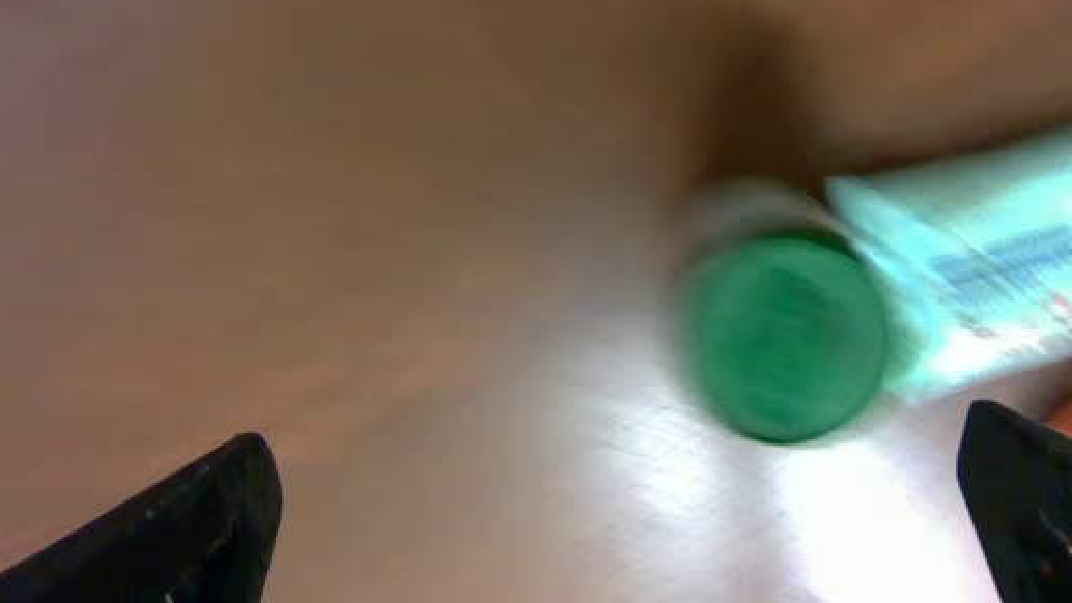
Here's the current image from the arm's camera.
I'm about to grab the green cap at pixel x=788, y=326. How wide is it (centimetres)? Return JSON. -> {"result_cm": 5.5}
